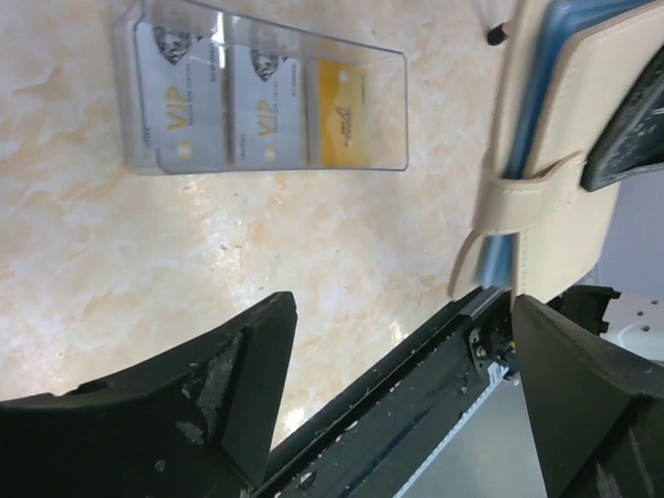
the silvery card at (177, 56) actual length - 3.5 inches.
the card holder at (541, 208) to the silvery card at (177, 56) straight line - 10.1 inches.
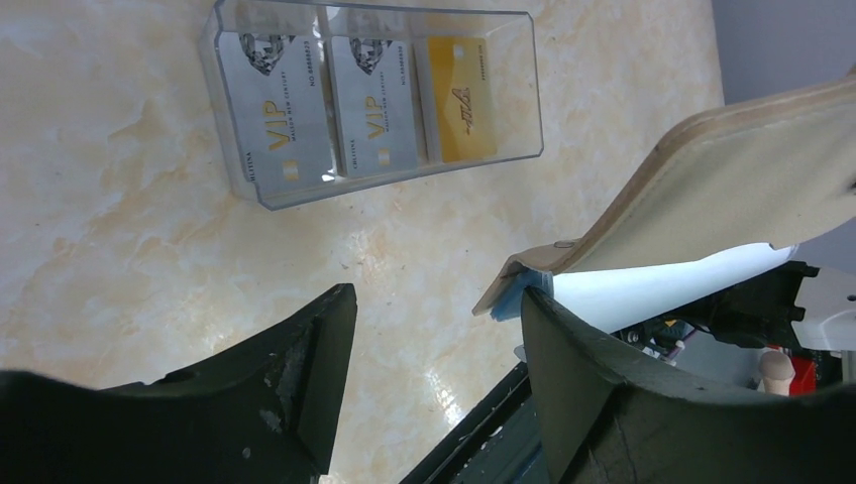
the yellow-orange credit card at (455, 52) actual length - 3.4 inches.
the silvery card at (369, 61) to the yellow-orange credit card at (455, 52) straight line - 2.6 inches.
